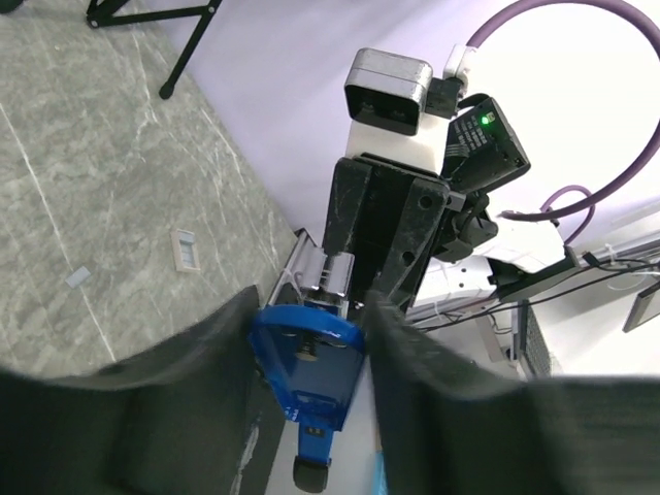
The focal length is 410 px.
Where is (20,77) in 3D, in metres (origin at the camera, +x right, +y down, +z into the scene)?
(-0.320, -0.179, 0.415)

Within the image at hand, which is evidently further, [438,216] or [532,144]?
[532,144]

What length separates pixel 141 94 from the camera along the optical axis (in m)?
0.579

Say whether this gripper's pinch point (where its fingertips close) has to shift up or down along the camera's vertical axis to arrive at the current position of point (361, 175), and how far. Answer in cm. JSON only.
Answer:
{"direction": "up", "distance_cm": 6.0}

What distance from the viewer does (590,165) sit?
29.44 inches

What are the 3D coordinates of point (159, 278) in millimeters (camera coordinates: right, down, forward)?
(-201, 34, 478)

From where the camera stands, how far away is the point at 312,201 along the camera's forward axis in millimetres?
855

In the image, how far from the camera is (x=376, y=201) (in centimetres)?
24.1

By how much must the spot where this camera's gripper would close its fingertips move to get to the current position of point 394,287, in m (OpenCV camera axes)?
(0.043, 0.003, 0.078)

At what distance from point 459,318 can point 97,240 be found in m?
0.681

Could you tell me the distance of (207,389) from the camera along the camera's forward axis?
86mm

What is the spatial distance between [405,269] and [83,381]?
0.182m

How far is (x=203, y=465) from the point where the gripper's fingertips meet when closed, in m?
0.074

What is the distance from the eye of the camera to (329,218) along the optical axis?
0.237 m

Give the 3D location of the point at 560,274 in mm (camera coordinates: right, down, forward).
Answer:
(291, 31, 503)

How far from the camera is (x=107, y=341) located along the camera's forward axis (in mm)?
389

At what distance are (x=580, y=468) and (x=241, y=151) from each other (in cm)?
80.2

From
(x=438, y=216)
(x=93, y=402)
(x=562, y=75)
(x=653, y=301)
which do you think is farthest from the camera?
(x=653, y=301)

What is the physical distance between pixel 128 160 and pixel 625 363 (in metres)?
1.166

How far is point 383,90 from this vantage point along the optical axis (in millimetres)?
201

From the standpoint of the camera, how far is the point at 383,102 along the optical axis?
0.210 metres

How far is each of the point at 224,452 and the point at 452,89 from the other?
19.2 centimetres

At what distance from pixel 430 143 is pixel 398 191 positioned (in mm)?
33

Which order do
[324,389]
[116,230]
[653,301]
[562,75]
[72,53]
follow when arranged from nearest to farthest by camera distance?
[324,389], [116,230], [72,53], [562,75], [653,301]

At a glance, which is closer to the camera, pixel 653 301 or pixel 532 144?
pixel 532 144

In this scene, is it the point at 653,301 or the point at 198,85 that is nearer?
the point at 198,85

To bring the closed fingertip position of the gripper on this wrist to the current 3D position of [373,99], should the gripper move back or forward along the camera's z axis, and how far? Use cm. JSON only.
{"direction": "forward", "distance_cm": 6.1}
